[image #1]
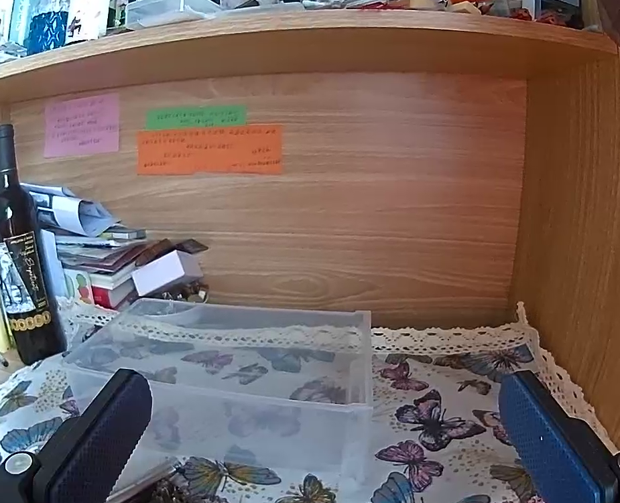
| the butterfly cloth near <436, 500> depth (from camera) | 252 millimeters |
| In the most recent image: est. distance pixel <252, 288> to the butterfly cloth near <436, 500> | 382 millimeters |
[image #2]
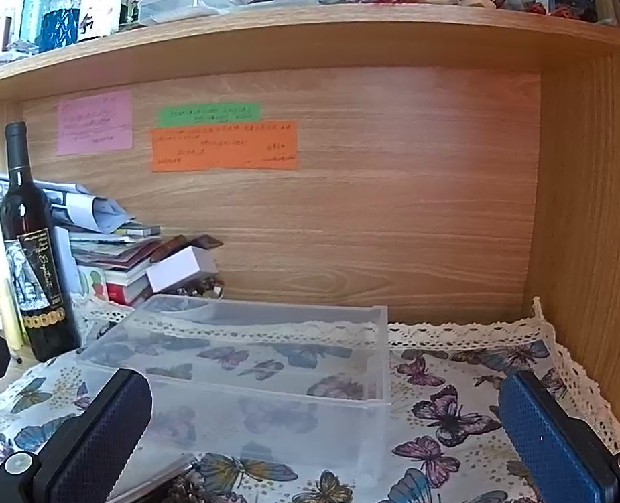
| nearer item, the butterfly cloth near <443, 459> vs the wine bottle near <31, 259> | the butterfly cloth |
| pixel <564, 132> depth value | 386 millimeters |
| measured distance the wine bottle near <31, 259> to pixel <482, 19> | 503 millimeters |
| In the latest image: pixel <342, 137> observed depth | 504 millimeters |
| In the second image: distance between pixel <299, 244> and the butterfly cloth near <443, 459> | 336 millimeters |
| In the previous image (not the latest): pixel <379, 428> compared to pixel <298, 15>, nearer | pixel <298, 15> |
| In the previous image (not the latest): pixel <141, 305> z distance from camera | 432 millimeters |
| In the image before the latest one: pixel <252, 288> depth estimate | 568 millimeters |
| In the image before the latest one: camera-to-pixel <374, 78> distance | 477 millimeters |
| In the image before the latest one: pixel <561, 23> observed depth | 255 millimeters |
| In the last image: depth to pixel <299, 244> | 549 millimeters |
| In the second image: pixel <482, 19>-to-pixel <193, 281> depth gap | 271 millimeters |
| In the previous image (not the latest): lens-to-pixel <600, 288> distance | 296 millimeters |
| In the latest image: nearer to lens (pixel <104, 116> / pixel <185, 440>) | pixel <185, 440> |
